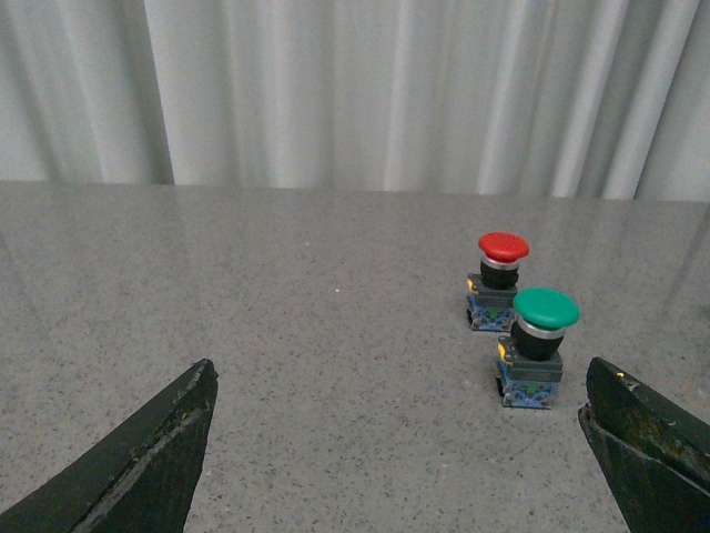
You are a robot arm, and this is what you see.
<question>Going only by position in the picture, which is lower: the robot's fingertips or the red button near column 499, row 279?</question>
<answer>In the picture, the robot's fingertips appear lower than the red button near column 499, row 279.</answer>
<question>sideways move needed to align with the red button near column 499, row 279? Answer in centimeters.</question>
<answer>Just about 10.5 cm right.</answer>
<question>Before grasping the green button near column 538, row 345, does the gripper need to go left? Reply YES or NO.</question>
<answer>NO</answer>
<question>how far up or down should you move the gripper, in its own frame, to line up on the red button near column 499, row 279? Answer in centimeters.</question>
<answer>For the arm to point straight at the red button near column 499, row 279, its up/down shift in the tool frame is 10.7 cm down.</answer>
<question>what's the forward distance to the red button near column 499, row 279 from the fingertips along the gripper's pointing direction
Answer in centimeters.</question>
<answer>Roughly 21.9 cm.</answer>
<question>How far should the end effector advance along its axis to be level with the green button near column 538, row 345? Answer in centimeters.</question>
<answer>Approx. 13.3 cm.</answer>
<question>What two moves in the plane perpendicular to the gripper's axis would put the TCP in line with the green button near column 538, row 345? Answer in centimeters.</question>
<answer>The gripper should go 10.4 cm right and 10.4 cm down.</answer>
